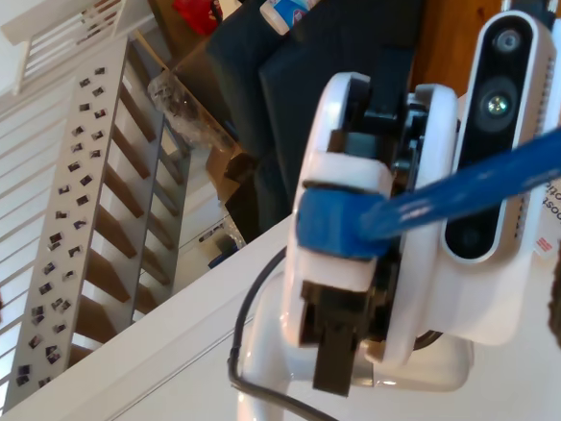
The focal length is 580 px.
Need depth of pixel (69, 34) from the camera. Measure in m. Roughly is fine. The depth at pixel (69, 34) is 4.2 metres.
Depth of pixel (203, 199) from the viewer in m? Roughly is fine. Pixel (203, 199) is at a depth of 5.4 metres.
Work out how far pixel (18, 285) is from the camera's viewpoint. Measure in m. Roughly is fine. The camera is separated from pixel (18, 285) by 4.0 metres.
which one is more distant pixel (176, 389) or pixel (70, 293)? Between pixel (176, 389) and pixel (70, 293), the more distant from the lens is pixel (70, 293).
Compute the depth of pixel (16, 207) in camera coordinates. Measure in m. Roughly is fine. The depth at pixel (16, 207) is 4.3 metres.
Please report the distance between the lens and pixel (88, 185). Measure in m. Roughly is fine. The camera sees pixel (88, 185) at a depth of 4.1 metres.
